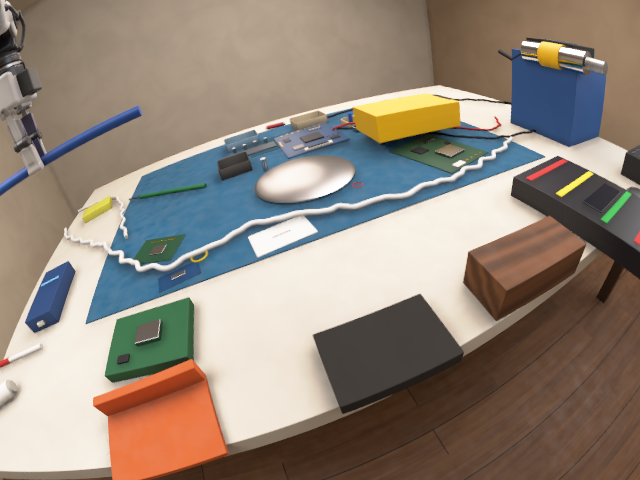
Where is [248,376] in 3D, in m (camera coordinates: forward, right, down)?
(0.477, -0.120, 0.228)

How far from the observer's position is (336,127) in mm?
1338

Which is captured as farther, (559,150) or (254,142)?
(254,142)

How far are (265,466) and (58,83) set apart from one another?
12.085 ft

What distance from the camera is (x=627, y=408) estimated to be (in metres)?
0.70

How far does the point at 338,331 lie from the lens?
0.49 meters

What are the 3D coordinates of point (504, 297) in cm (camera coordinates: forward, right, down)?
(42.9, 29.3, 9.1)

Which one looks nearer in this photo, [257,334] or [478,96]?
[257,334]

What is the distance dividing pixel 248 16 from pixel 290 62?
68.5cm

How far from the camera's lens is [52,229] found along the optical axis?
2345 mm

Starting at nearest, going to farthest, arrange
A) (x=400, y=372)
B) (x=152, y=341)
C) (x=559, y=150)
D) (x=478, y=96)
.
(x=400, y=372), (x=152, y=341), (x=559, y=150), (x=478, y=96)

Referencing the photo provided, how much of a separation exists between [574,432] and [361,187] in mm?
1255

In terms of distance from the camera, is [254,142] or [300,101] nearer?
[254,142]

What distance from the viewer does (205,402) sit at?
43.2cm

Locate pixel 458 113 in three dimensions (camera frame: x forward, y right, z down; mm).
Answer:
(1049, 533, -487)

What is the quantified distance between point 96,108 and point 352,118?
274.8 centimetres

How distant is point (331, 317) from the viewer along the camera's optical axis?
552 mm

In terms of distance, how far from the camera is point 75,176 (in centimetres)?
267.5

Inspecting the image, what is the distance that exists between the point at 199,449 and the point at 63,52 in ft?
11.91

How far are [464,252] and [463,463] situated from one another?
2.687 feet

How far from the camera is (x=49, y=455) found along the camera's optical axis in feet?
1.11

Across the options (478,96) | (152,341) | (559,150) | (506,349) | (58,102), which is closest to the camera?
(152,341)

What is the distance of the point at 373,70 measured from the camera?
3258mm
